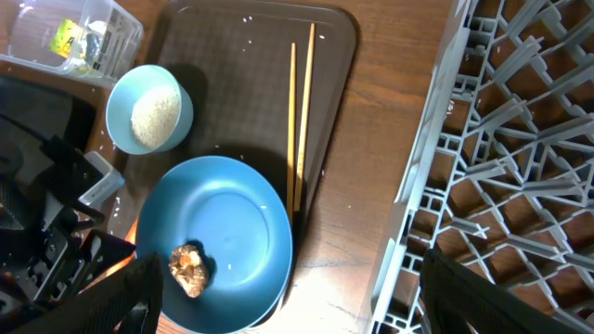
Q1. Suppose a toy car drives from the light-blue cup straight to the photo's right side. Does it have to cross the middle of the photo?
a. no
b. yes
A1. b. yes

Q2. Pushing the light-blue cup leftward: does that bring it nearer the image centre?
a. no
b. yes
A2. a. no

